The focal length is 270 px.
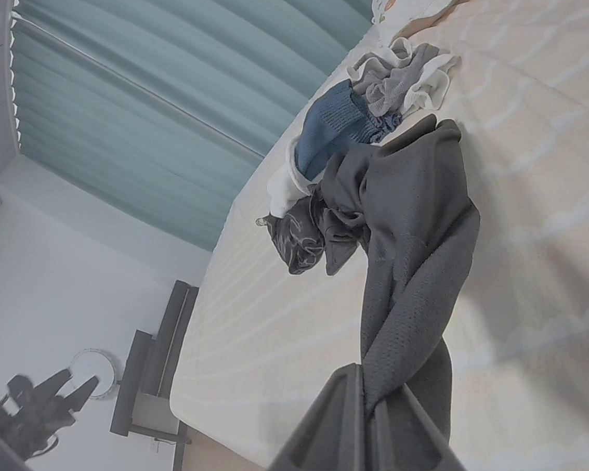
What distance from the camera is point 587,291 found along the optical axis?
0.335 ft

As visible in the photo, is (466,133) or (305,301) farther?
(305,301)

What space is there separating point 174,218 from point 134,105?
129.8 centimetres

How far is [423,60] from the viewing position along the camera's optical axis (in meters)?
0.350

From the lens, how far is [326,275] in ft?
1.373

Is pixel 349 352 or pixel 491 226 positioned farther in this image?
pixel 349 352

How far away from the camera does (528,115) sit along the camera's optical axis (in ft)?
0.601

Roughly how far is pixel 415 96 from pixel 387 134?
0.337 feet

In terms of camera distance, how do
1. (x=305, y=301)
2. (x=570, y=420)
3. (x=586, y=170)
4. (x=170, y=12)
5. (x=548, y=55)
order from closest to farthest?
(x=570, y=420)
(x=586, y=170)
(x=548, y=55)
(x=305, y=301)
(x=170, y=12)

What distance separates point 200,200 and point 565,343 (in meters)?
2.749

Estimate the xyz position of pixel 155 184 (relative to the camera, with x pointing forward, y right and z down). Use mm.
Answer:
(2512, -1349, -468)

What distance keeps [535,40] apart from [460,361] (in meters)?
0.373

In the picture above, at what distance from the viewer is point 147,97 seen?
177.3 cm

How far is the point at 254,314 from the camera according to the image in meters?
0.632

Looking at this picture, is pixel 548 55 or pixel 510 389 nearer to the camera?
pixel 510 389

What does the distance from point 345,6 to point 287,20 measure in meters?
0.327

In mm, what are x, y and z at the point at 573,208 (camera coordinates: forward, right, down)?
(126, 196, -19)

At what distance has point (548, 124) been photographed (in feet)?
0.527

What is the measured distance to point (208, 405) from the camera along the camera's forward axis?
0.697 m

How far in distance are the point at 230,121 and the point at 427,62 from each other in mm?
1737

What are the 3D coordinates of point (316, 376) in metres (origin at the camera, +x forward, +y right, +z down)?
(0.332, 0.023, 0.184)

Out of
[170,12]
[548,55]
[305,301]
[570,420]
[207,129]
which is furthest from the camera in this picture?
[207,129]

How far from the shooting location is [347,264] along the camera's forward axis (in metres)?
0.376
